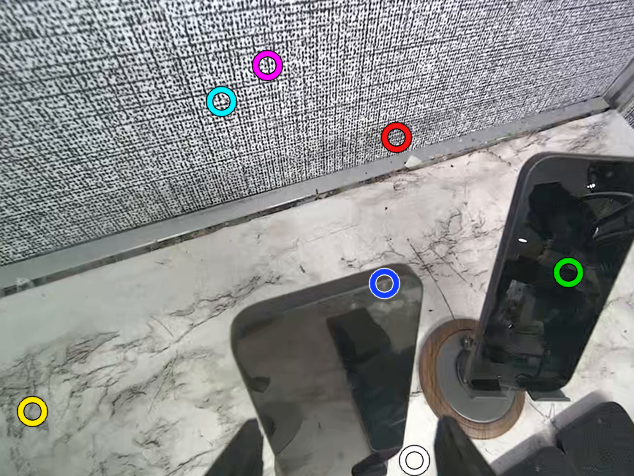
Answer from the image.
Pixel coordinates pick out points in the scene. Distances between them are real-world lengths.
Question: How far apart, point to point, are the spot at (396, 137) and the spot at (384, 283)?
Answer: I'd say 0.323 metres.

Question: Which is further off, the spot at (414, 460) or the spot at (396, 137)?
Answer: The spot at (396, 137), it's more distant.

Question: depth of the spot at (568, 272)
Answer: Roughly 0.171 metres.

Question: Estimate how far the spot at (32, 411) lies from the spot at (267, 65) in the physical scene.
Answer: It comes to 0.309 metres.

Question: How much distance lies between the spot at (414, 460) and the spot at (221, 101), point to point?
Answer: The distance is about 0.319 metres.

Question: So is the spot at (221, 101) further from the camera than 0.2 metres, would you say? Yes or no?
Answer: Yes

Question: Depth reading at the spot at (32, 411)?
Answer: About 0.264 metres from the camera.

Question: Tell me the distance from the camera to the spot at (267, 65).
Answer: The spot at (267, 65) sits about 0.281 metres away.

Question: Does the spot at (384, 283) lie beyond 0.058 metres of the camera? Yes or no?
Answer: Yes

